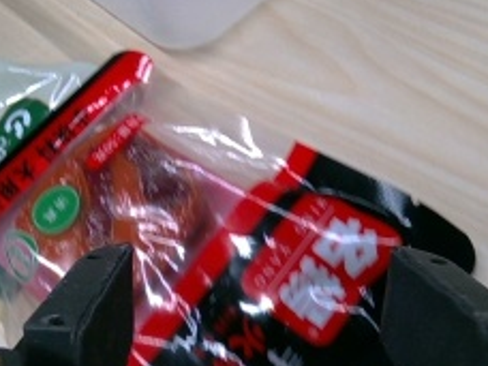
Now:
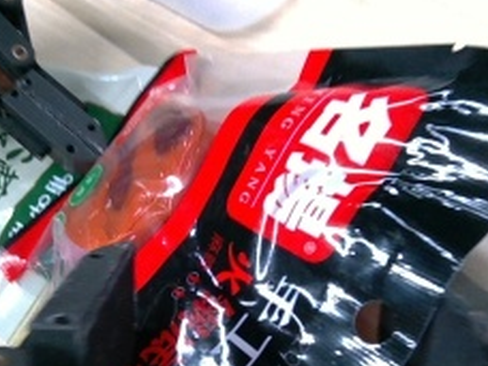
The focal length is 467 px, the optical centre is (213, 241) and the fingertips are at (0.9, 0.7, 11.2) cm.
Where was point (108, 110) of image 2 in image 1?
[44, 108]
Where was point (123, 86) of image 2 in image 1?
[60, 84]
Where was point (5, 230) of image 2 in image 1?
out of view
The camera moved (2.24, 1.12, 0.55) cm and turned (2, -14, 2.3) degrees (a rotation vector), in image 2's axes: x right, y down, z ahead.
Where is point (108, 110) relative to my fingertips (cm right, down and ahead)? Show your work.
In image 1: (44, 108)
Lens distortion: small
Corrected for the turn = (44, 108) rotated by (-2, 14, -2.3) degrees = (161, 137)
Shift in x = 161 − 108 = 53 px
Pixels from centre = 161 − 213 = -52 px
Depth = (focal length × move right − pixels from centre × move ahead) ÷ shift = (467 × 2.24 − (-52) × 0.55) ÷ 53 = (1046.08 − (-28.6)) ÷ 53 = 1074.68 ÷ 53 = 20.3 cm
Right of the camera = (x − centre x) × depth ÷ focal length = (108 − 213) × 20.3 ÷ 467 = -4.6 cm
Down from the camera = (y − centre y) × depth ÷ focal length = (110 − 241) × 20.3 ÷ 467 = -5.7 cm
From the fingertips = (right, down, depth) − fingertips = (-4.6, -5.7, 20.3) − (0.9, 0.7, 11.2) = (-5.5, -6.4, 9.1) cm
Would the fingertips close on that exact spot? no
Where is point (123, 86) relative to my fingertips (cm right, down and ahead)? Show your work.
In image 1: (60, 84)
Lens distortion: small
Corrected for the turn = (60, 84) rotated by (-2, 14, -2.3) degrees = (175, 113)
Shift in x = 175 − 123 = 52 px
Pixels from centre = 175 − 213 = -38 px
Depth = (focal length × move right − pixels from centre × move ahead) ÷ shift = (467 × 2.24 − (-38) × 0.55) ÷ 52 = (1046.08 − (-20.9)) ÷ 52 = 1066.98 ÷ 52 = 20.5 cm
Right of the camera = (x − centre x) × depth ÷ focal length = (123 − 213) × 20.5 ÷ 467 = -4.0 cm
Down from the camera = (y − centre y) × depth ÷ focal length = (86 − 241) × 20.5 ÷ 467 = -6.8 cm
From the fingertips = (right, down, depth) − fingertips = (-4.0, -6.8, 20.5) − (0.9, 0.7, 11.2) = (-4.9, -7.5, 9.3) cm
Would the fingertips close on that exact spot? no
